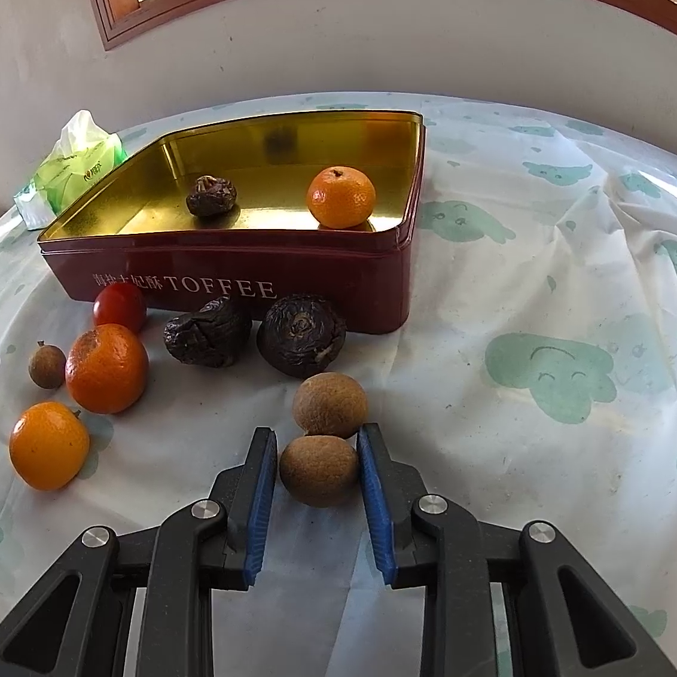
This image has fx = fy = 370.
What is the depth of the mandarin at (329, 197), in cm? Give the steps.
True size ~ 4.1 cm
Endpoints: (305, 197), (376, 197)
Apparent size = 376 - 305 = 71 px
Distance from the camera = focal length * true size / apparent size = 370 * 4.1 / 71 = 21.4 cm
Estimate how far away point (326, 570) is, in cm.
10.0
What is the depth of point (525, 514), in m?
0.099
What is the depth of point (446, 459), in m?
0.117
